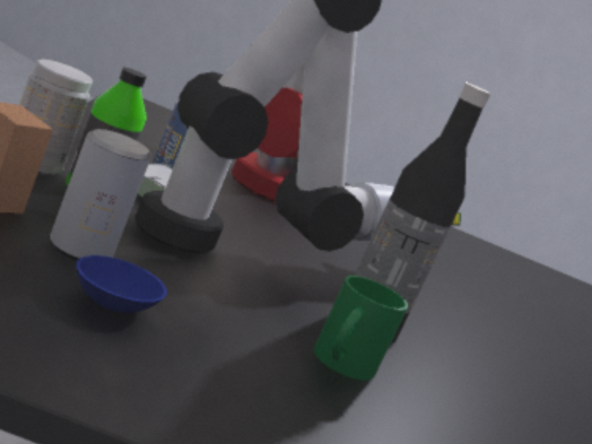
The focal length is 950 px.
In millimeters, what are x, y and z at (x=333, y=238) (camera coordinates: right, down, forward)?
(45, 20, 1133)

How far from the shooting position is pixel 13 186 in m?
0.975

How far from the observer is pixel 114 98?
110.9 cm

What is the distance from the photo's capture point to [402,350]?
1.078m

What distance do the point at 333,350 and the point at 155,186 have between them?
39.8 cm

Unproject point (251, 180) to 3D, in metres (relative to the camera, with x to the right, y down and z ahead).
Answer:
(-0.068, -0.064, 1.453)

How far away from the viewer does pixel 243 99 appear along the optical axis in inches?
41.28

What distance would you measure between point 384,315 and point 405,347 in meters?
0.174

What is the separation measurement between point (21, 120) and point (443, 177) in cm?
44.4

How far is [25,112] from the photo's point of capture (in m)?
0.992

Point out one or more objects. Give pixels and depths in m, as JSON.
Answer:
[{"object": "box", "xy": [3, 158], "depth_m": 0.950}, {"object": "can", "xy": [99, 194], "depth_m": 0.922}, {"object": "mug", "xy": [359, 328], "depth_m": 0.933}, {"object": "bottle", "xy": [424, 207], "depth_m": 1.026}]

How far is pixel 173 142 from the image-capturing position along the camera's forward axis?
51.54 inches

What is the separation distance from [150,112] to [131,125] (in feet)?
1.880

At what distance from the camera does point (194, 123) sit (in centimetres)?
106.9

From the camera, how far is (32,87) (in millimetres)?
1105
